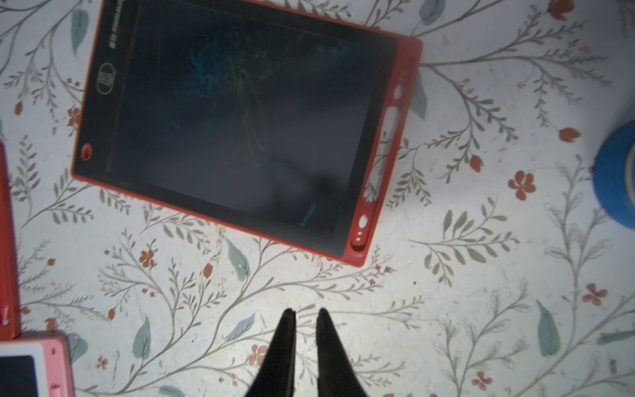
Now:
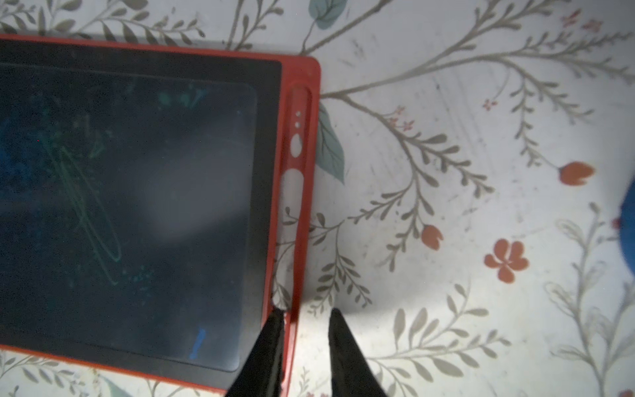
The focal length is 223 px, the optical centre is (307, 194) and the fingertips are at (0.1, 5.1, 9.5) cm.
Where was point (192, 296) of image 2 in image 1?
[310, 183]
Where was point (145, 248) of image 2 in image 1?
[284, 145]
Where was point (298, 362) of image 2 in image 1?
[374, 241]
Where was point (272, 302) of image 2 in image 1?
[363, 195]
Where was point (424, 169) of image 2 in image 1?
[476, 119]
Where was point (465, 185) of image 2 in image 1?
[501, 132]
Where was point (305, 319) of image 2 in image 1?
[384, 210]
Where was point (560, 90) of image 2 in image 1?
[564, 83]
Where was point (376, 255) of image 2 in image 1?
[438, 171]
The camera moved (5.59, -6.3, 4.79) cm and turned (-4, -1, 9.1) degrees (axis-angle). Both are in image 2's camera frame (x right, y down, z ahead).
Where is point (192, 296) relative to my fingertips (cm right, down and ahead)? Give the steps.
Match in image 1: (310, 183)
Lens distortion: small
Corrected for the turn = (310, 183) rotated by (4, 1, -9.1) degrees = (311, 167)
Disparity in y = 167 - 296 = -129 px
Pixels from centre = 167 - 194 = -27 px
Depth = (focal length × move down - pixels from centre × move ahead) / disparity = (223 × (-6.3) - (-27) × 4.79) / (-129) = (-1404.9 - (-129.33)) / (-129) = -1275.57 / (-129) = 9.9 cm
Right of the camera ≈ -5.1 cm
Down from the camera ≈ 4.2 cm
From the fingertips = (right, down, depth) - fingertips = (-5.1, 4.2, 9.9) - (0.1, 5.1, 9.5) = (-5.2, -0.9, 0.4) cm
Would closing now pinch that exact spot? no
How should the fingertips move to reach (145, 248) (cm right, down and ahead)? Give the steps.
Match in image 1: (284, 145)
Lens distortion: small
Corrected for the turn = (284, 145) rotated by (4, 1, -9.1) degrees = (279, 133)
Disparity in x = 279 - 145 = 134 px
Pixels from centre = 279 - 307 = -28 px
Depth = (focal length × move right - pixels from centre × move ahead) / disparity = (223 × 5.59 - (-28) × 4.79) / 134 = (1246.57 - (-134.12)) / 134 = 1380.69 / 134 = 10.3 cm
Right of the camera ≈ -7.5 cm
Down from the camera ≈ 2.3 cm
From the fingertips = (right, down, depth) - fingertips = (-7.5, 2.3, 10.3) - (0.1, 5.1, 9.5) = (-7.6, -2.8, 0.8) cm
Would closing now pinch that exact spot? no
